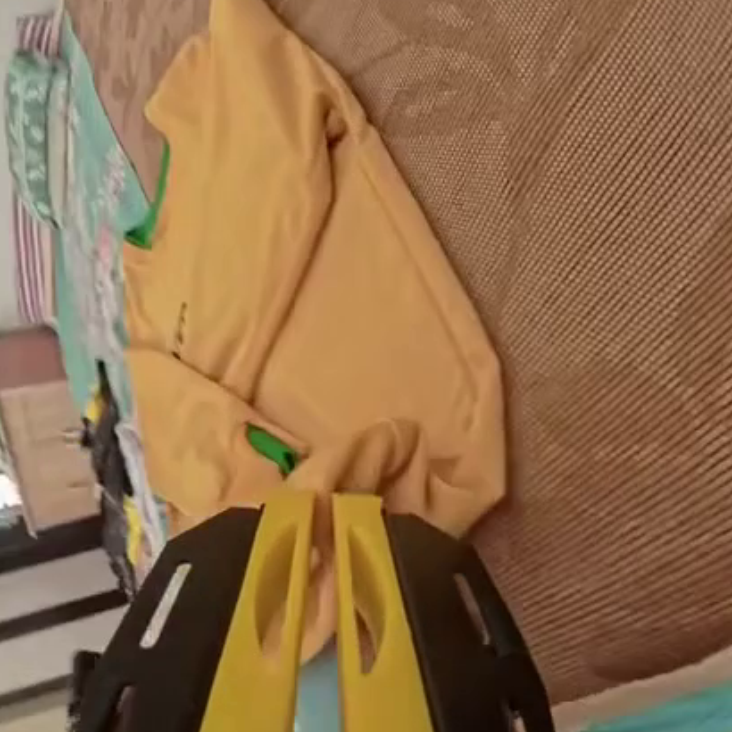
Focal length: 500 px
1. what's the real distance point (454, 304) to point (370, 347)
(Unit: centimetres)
5.6
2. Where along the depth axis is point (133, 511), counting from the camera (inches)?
32.3
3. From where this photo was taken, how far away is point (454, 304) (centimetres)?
21.4
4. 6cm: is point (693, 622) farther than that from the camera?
Yep
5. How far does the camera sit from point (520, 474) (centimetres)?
18.3
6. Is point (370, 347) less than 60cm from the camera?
Yep
